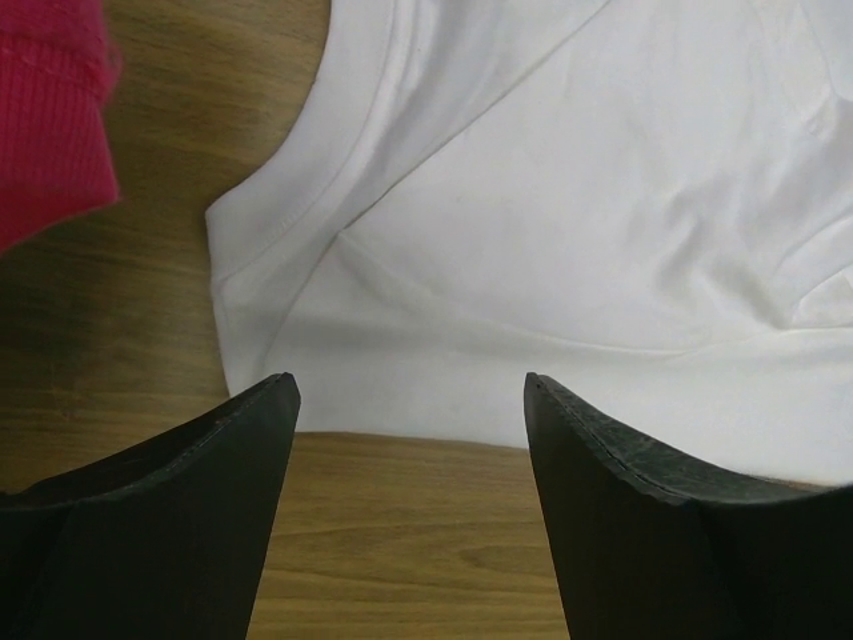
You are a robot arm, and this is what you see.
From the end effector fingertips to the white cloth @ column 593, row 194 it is 11 cm.
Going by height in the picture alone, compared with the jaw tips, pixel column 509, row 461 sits lower.
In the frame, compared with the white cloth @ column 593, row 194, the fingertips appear lower.
